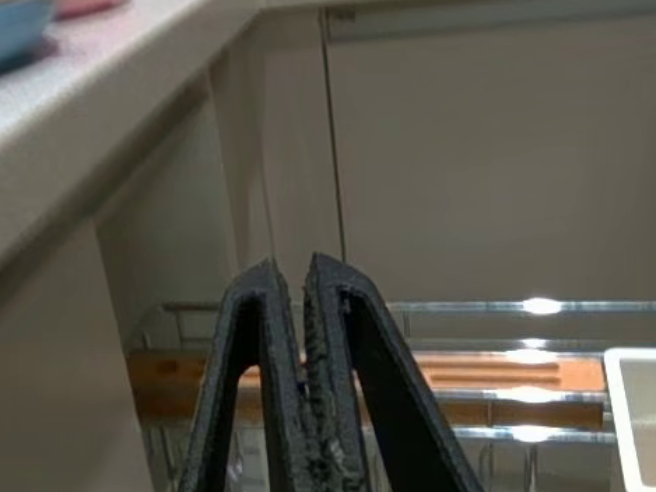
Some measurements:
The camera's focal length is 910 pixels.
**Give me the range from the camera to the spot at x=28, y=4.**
About 44.3 cm from the camera.

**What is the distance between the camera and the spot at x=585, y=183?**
Approximately 78.8 cm.

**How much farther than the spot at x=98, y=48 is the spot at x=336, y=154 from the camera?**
Close to 34.6 cm.

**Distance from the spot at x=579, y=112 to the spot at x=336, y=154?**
Around 20.0 cm.

